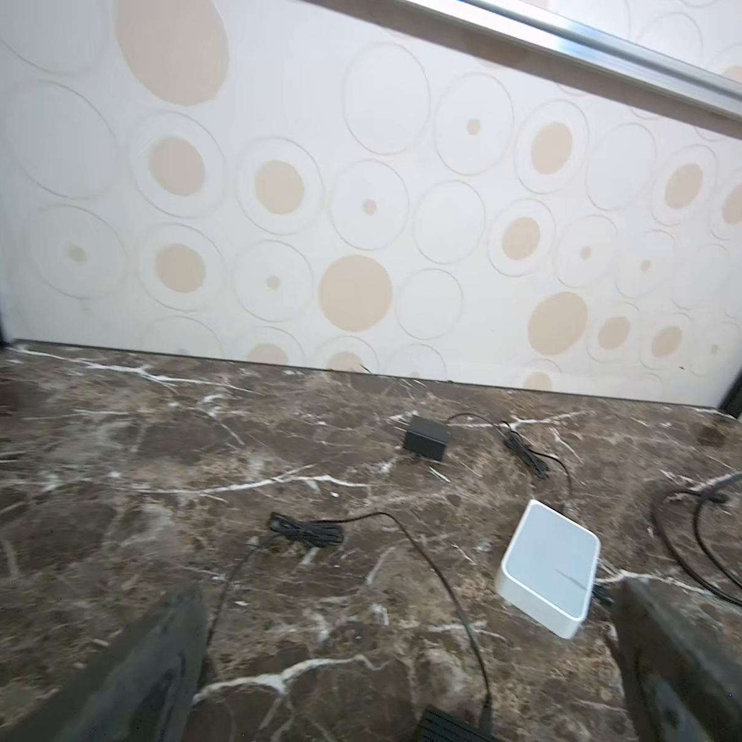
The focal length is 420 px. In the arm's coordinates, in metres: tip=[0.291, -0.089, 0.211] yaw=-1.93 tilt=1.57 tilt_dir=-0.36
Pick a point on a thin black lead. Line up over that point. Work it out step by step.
Thin black lead: pixel (304, 530)
Where the gripper would land: below the image
Error right in the image ≈ -0.040 m
Error up in the image ≈ 0.186 m
Image right, in the arm's axes = (cos(yaw), sin(yaw)) = (cos(-1.93), sin(-1.93)) = (-0.352, -0.936)
Image up, in the arm's axes = (-sin(yaw), cos(yaw)) = (0.936, -0.352)
Move = error right × image right + error up × image up = -0.040 × (-0.352, -0.936) + 0.186 × (0.936, -0.352) = (0.188, -0.028) m
New position = tip + move = (0.291, -0.089) + (0.188, -0.028) = (0.479, -0.117) m
Distance to move = √(0.188² + (-0.028)²) = 0.190 m
Already lined up (within 0.02 m)? 0.190 ≥ 0.02, so no
